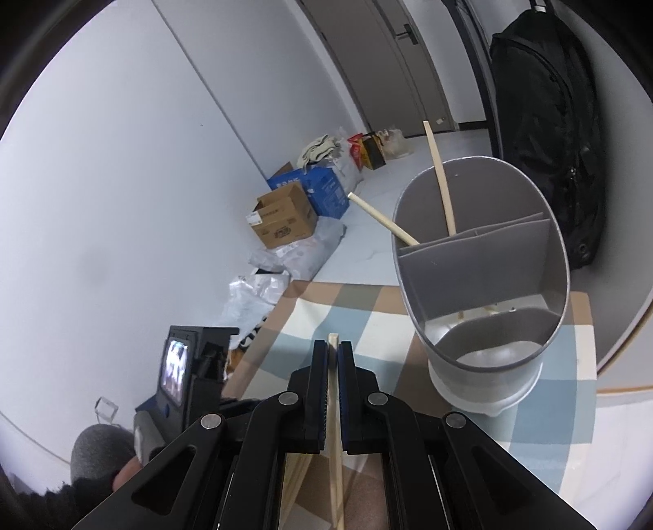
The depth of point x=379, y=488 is 166 mm.
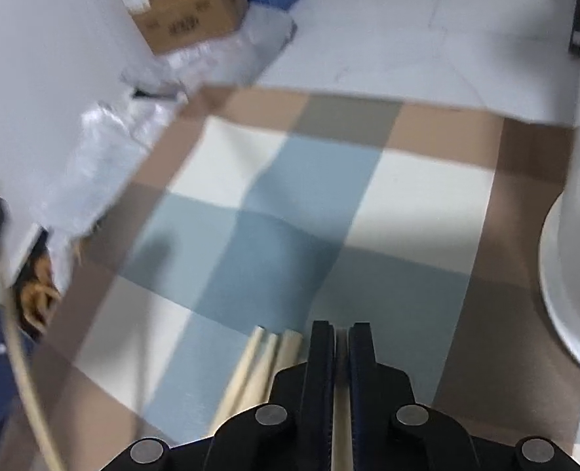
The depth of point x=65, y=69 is 832 mm.
